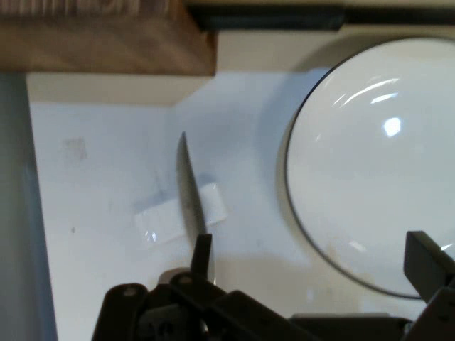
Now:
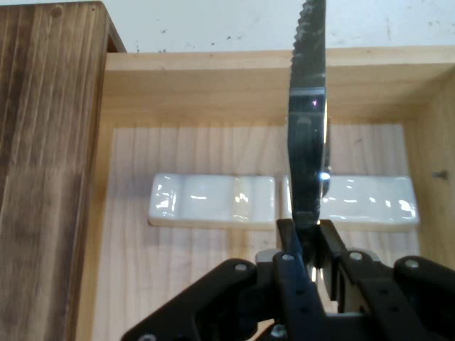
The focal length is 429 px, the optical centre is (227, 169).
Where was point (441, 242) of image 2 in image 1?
out of view
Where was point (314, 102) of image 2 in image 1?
moved
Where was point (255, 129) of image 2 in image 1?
out of view
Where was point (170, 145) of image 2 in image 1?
out of view
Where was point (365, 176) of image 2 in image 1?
out of view
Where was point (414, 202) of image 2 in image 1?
out of view
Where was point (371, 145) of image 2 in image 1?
out of view
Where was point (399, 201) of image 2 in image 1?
out of view
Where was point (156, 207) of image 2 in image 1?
out of view
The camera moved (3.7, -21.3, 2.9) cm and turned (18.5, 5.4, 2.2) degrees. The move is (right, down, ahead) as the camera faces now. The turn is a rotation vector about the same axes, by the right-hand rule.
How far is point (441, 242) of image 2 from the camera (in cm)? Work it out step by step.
In image 1: out of view, so can't triangulate
Depth ≈ 32.8 cm
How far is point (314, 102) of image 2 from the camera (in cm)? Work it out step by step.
In image 1: it moved, so can't triangulate
Depth ≈ 14.8 cm
